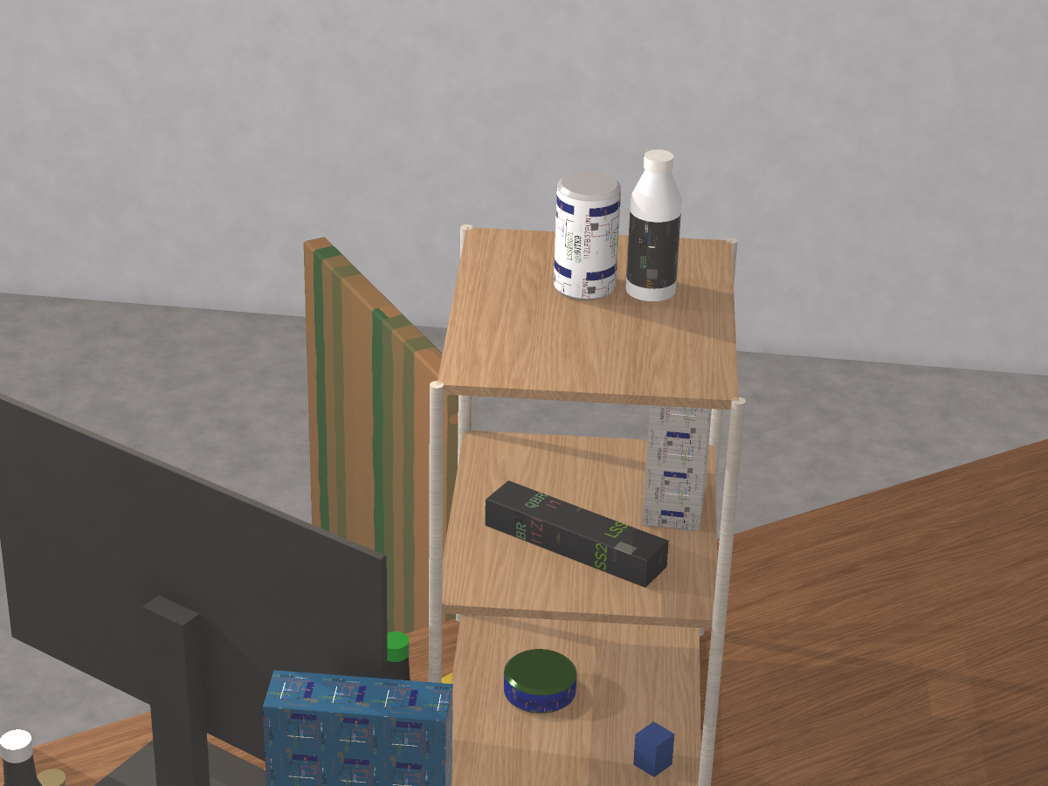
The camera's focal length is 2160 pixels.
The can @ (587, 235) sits 2.23 m from the camera.
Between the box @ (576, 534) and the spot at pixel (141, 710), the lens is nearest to the box @ (576, 534).
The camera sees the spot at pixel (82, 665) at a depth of 2.38 m.
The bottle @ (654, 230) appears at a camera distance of 2.23 m.
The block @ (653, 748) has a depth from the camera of 2.41 m.
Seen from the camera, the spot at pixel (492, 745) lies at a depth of 2.47 m.
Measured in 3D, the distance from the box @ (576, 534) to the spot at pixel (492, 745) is 0.31 m.
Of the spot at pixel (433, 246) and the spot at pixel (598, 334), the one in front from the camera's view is the spot at pixel (598, 334).
